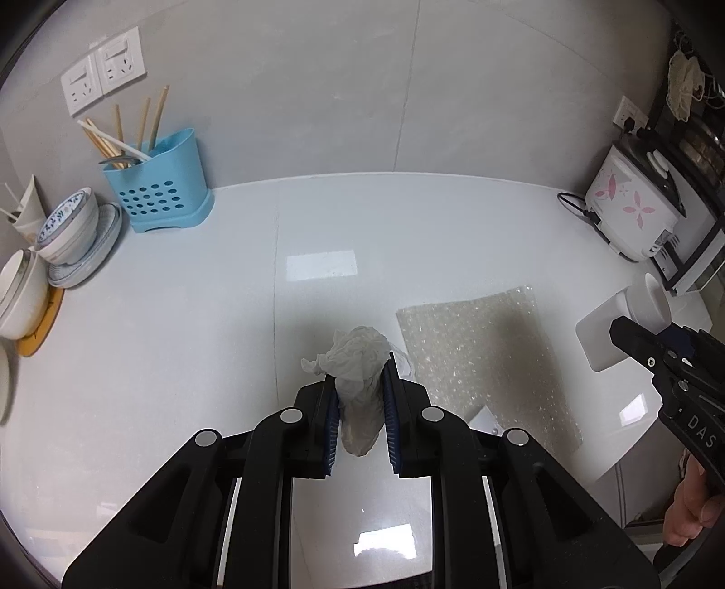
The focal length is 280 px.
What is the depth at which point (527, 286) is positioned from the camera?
336 millimetres

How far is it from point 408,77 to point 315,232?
270 millimetres

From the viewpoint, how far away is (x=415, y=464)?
0.064 meters

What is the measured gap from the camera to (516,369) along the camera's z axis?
0.875ft

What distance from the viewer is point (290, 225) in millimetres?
365

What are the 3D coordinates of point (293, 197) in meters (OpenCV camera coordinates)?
(-0.102, -0.154, 0.400)

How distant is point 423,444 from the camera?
0.070 meters

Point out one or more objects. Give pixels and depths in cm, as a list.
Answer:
- white counter (181, 340): 26.1 cm
- blue utensil holder (159, 195): 30.2 cm
- crumpled white tissue (358, 363): 10.4 cm

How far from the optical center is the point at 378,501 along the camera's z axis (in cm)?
19.3

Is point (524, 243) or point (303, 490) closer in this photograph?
point (303, 490)

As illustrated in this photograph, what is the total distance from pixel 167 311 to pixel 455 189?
47.9 centimetres

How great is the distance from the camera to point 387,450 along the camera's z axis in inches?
8.62

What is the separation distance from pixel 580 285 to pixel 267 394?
47.0 centimetres

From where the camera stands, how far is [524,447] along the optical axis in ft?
0.190

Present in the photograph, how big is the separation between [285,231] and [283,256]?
0.148ft

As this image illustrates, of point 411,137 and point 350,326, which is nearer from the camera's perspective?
point 350,326

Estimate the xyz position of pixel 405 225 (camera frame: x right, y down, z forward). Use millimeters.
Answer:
(63, -101, 378)

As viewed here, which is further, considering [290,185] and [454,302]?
[290,185]
